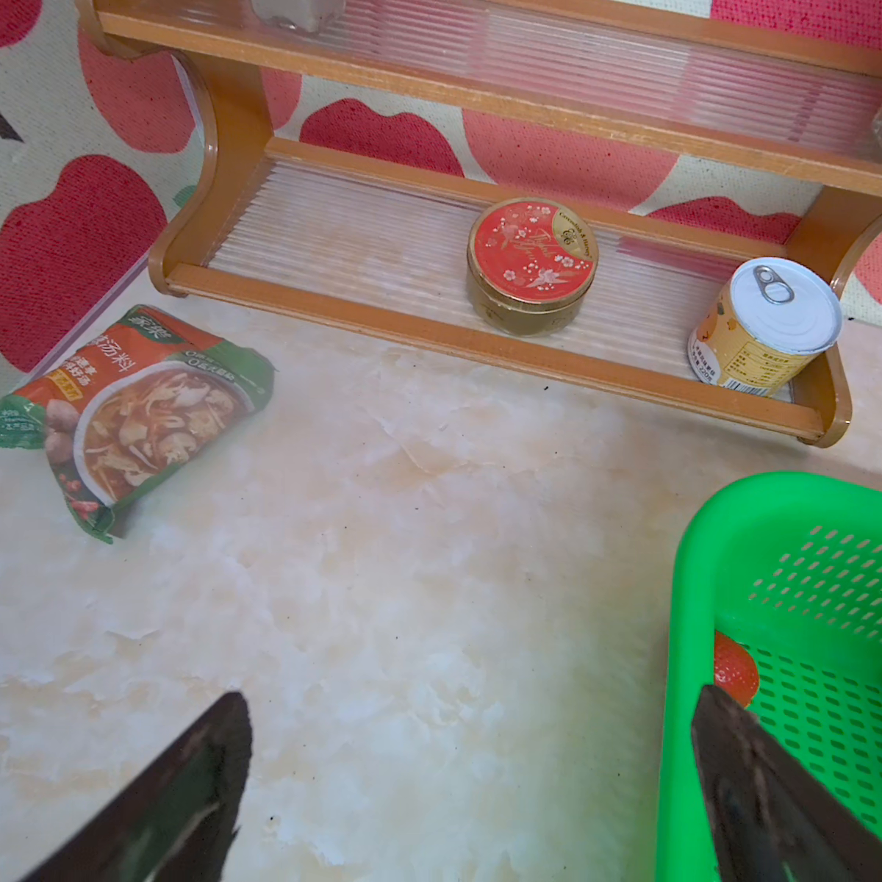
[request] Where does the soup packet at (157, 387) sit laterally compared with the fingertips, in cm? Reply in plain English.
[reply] 19.4 cm to the left or so.
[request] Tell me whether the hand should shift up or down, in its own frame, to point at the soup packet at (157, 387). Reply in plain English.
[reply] For pointing at the soup packet at (157, 387), the required vertical shift in the end effector's frame is down.
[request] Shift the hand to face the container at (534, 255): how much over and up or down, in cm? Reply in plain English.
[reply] The move is 5.2 cm to the right and 3.3 cm up.
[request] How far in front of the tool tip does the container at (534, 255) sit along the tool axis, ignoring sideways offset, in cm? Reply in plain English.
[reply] Roughly 32.1 cm.
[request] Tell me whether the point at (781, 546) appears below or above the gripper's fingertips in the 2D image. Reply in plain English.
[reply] The point at (781, 546) appears above the gripper's fingertips in the 2D image.
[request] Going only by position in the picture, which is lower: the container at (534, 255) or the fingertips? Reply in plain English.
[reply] In the picture, the fingertips appear lower than the container at (534, 255).
